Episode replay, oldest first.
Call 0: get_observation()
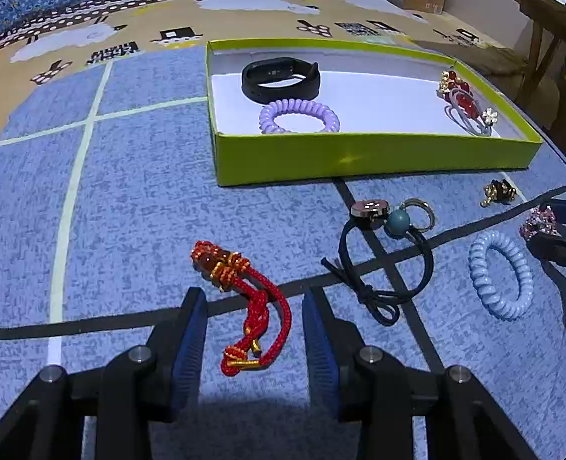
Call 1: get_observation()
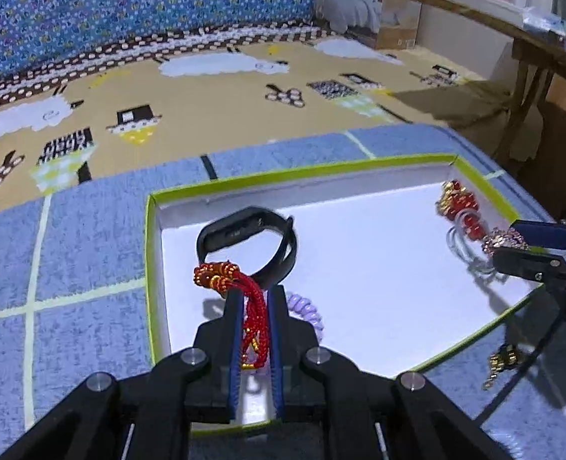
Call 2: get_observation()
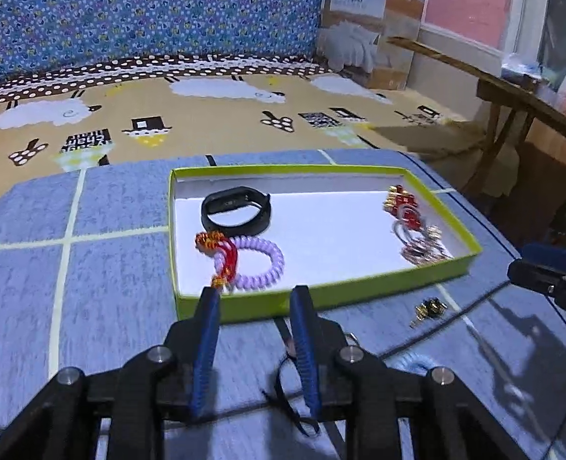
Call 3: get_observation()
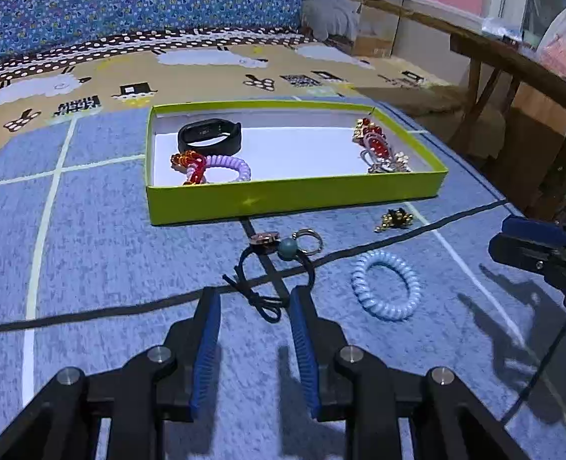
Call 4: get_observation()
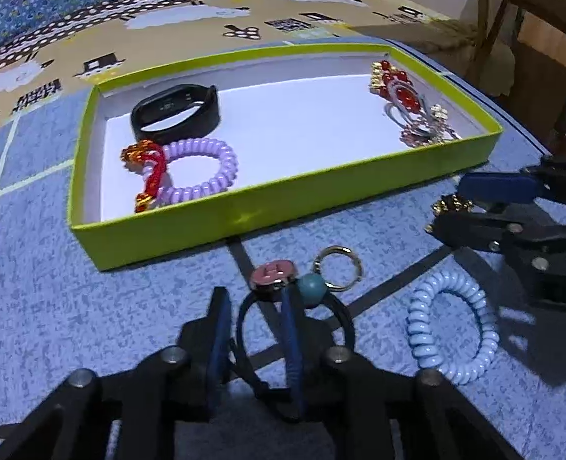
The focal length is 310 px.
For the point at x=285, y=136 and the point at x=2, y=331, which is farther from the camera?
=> point at x=285, y=136
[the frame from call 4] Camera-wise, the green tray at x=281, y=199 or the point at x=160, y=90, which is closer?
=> green tray at x=281, y=199
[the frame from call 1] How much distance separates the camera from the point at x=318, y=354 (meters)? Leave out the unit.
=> 0.076
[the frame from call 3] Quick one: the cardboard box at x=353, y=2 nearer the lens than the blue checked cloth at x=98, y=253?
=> No.
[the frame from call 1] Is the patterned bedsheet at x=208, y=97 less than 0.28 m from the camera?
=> No.
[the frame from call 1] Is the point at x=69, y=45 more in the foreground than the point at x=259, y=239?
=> No.
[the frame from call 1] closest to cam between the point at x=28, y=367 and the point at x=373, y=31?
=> point at x=28, y=367
